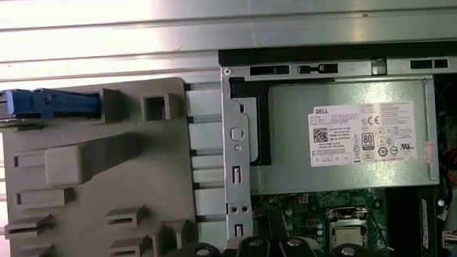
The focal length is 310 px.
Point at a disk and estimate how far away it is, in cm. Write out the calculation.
Position in the image: (50, 103)
Opposite edges: (49, 88), (49, 119)
Span in the image = 119 - 88 = 31 px
Real span: about 2.4 cm
Depth = focal length * real span / span in the image = 310 * 2.4 / 31 = 24.0 cm
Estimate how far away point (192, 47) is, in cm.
38.0
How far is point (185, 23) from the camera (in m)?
0.381
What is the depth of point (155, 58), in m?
0.379
